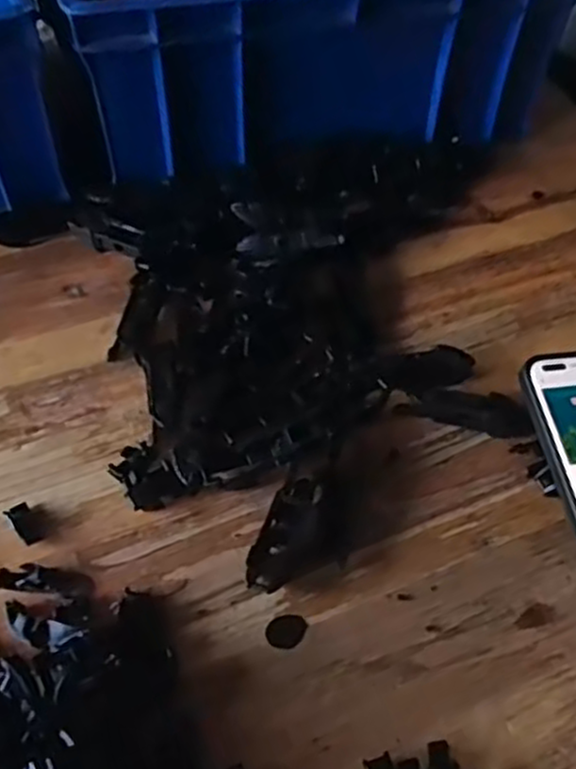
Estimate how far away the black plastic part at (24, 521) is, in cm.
36.7
